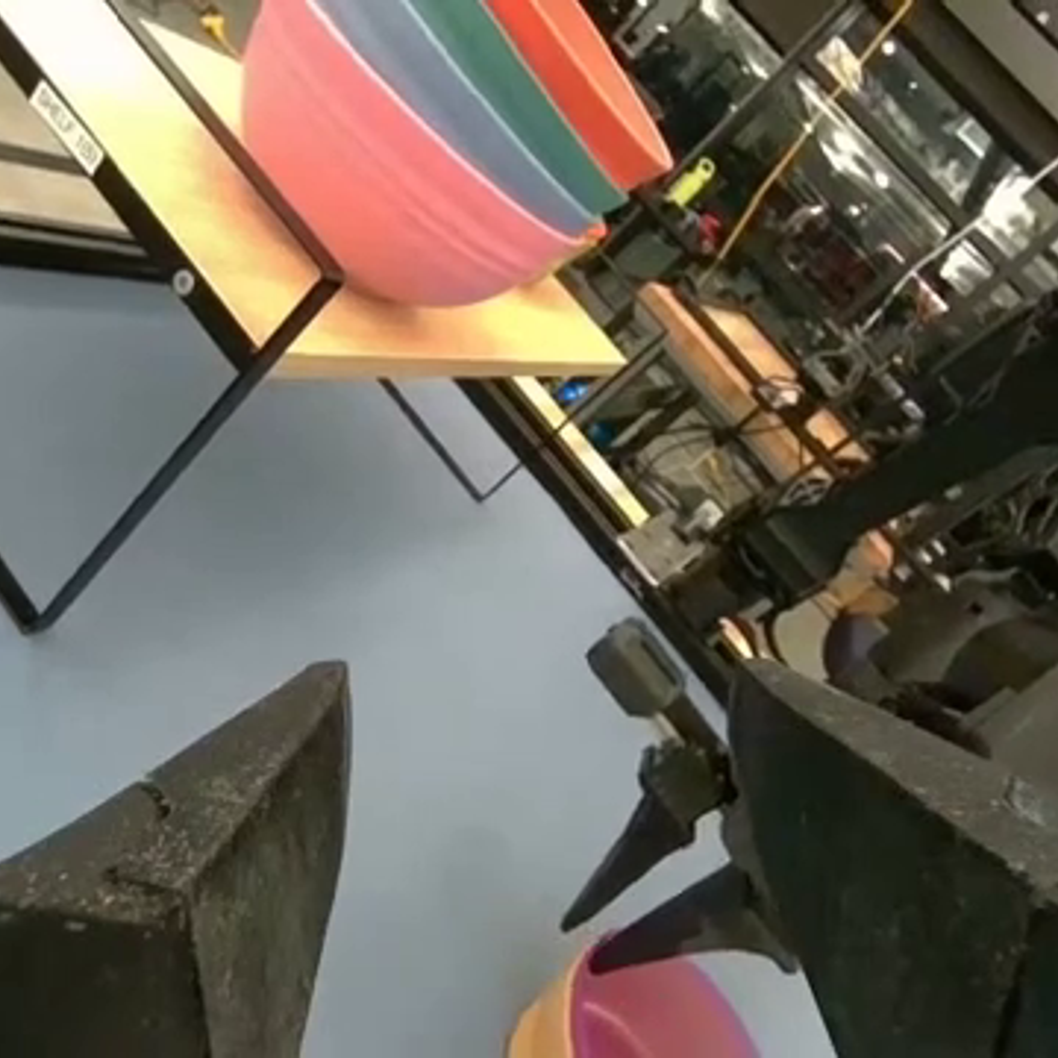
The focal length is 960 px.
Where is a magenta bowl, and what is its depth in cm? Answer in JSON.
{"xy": [436, 245], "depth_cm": 33.2}
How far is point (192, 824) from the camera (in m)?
0.067
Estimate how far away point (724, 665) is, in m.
0.748
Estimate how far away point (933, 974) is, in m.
0.069
